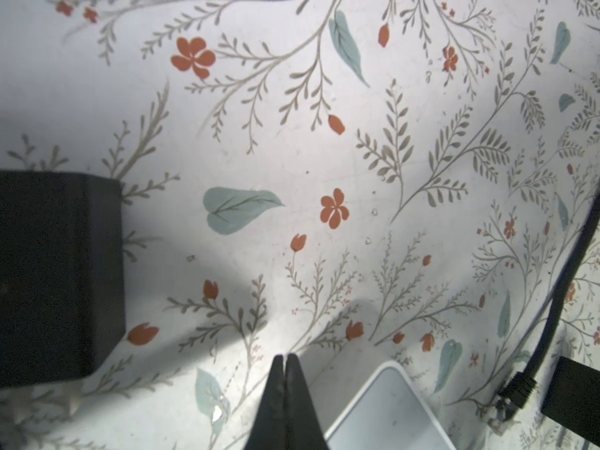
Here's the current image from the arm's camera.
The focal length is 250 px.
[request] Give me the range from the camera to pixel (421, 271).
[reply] About 15.1 cm
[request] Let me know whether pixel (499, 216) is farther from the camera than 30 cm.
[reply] Nope
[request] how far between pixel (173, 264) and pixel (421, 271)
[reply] About 13.1 cm
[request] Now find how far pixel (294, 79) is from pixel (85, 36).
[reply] About 7.4 cm
